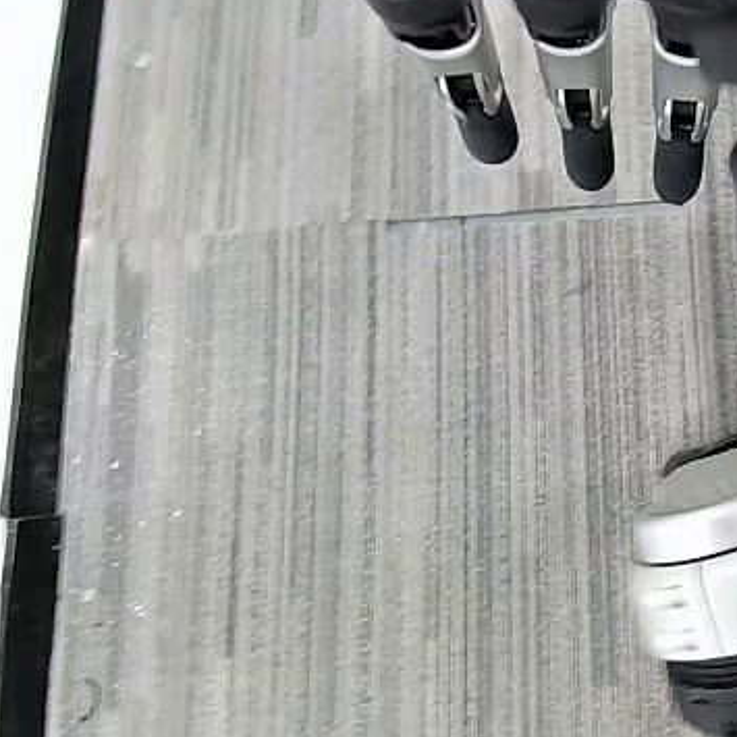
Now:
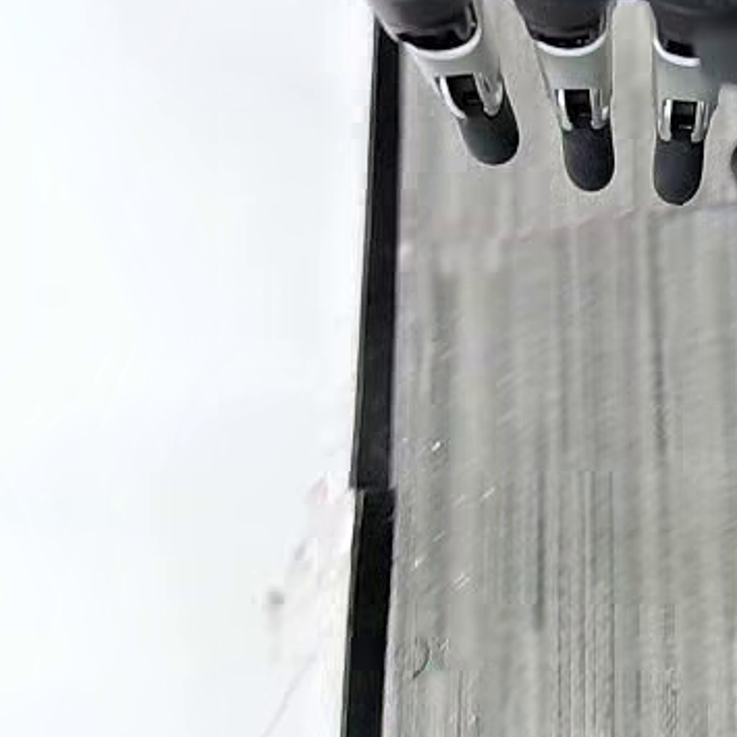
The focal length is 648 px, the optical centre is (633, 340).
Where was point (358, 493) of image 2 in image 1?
[10, 522]
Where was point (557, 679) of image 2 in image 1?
[247, 704]
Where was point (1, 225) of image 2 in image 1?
out of view
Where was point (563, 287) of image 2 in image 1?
[272, 294]
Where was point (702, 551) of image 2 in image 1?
[404, 557]
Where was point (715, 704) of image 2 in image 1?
[409, 705]
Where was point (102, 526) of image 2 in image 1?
out of view
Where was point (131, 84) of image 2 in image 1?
out of view
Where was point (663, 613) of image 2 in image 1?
[362, 622]
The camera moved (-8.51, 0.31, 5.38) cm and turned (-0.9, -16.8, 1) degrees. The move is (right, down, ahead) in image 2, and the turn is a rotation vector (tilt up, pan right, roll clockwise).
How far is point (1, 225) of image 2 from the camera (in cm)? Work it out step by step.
Match in image 1: out of view, so can't triangulate
Depth by eye ≈ 44.8 cm
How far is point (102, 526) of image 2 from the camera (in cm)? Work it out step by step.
Match in image 1: out of view, so can't triangulate
Depth by eye ≈ 48.8 cm
